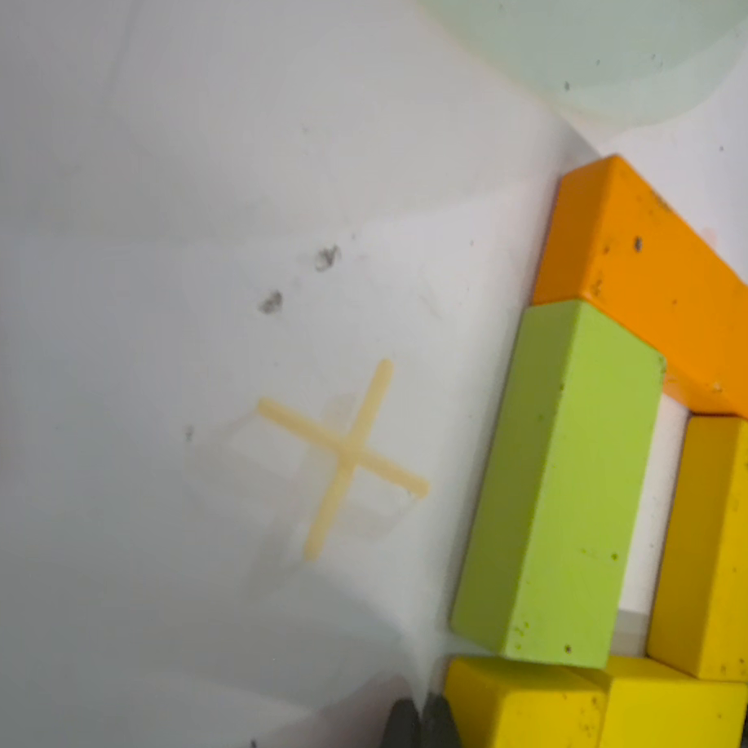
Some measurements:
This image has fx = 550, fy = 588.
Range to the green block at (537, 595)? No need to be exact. 4 inches
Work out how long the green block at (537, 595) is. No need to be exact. 2 inches
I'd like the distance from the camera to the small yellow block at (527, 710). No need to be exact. 4 inches
